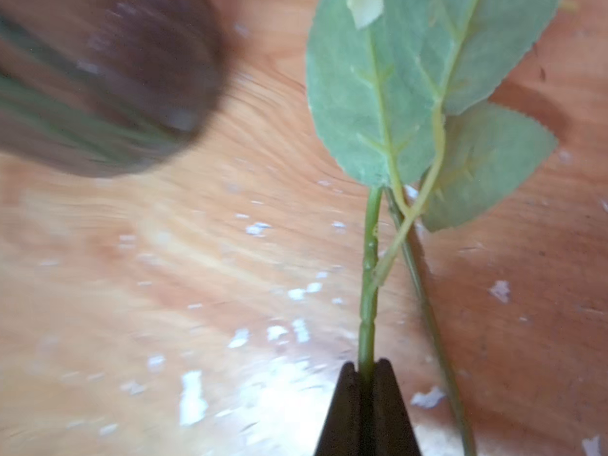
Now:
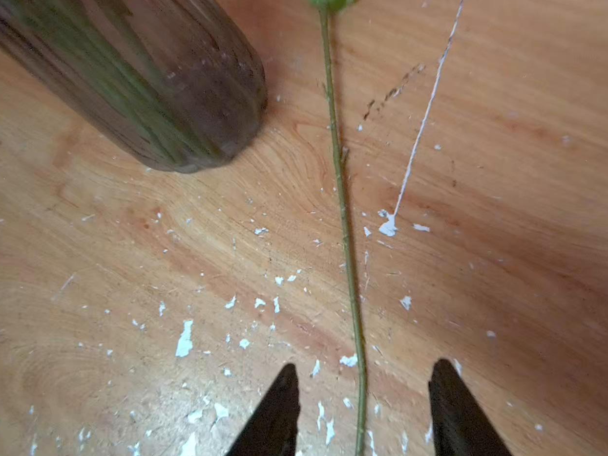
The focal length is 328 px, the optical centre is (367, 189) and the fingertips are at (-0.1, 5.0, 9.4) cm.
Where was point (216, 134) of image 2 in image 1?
[160, 109]
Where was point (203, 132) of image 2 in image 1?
[143, 112]
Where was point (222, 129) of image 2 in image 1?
[167, 98]
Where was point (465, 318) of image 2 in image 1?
out of view
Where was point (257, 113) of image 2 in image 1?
[211, 61]
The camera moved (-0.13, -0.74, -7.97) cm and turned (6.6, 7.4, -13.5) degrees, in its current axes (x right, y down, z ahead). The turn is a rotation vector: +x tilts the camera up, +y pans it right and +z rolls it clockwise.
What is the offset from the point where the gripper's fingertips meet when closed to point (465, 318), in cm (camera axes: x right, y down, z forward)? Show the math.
Same point in image 1: out of view, so can't triangulate
Depth by eye ~ 19.2 cm
Right of the camera ~ 5.7 cm
Down from the camera ~ 7.1 cm
Offset = (right, down, depth) - fingertips = (5.7, 7.1, 19.2) - (-0.1, 5.0, 9.4) = (5.8, 2.1, 9.8) cm
Between the fingers? no
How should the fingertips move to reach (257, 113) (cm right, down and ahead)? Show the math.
Same point in image 1: (211, 61)
Lens distortion: small
Corrected for the turn = (211, 61) rotated by (-6.6, -7.4, 13.5) degrees = (196, 58)
Parallax in x = 196 - 257 = -61 px
Pixels from centre = 196 - 367 = -171 px
Depth = (focal length * move right - pixels from centre * move ahead) / parallax = (328 * (-0.13) - (-171) * (-7.97)) / (-61) = (-42.64 - 1362.87) / (-61) = -1405.51 / (-61) = 23.0 cm
Right of the camera ~ -7.7 cm
Down from the camera ~ -5.0 cm
Offset = (right, down, depth) - fingertips = (-7.7, -5.0, 23.0) - (-0.1, 5.0, 9.4) = (-7.6, -10.0, 13.6) cm
Between the fingers? no
